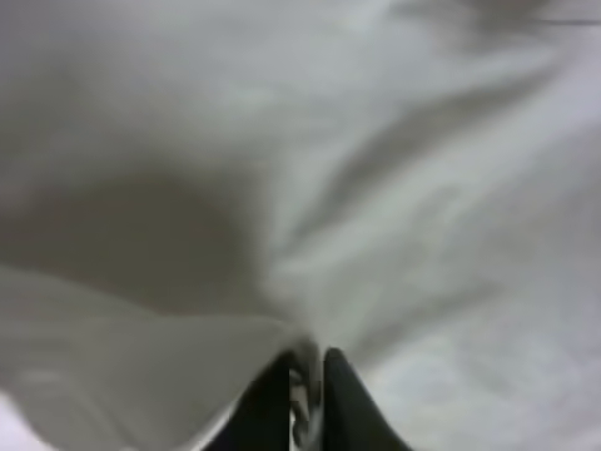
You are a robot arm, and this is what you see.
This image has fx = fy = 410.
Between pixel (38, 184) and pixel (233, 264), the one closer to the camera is pixel (38, 184).
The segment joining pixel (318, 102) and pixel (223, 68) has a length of one inch.
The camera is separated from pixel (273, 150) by five inches.
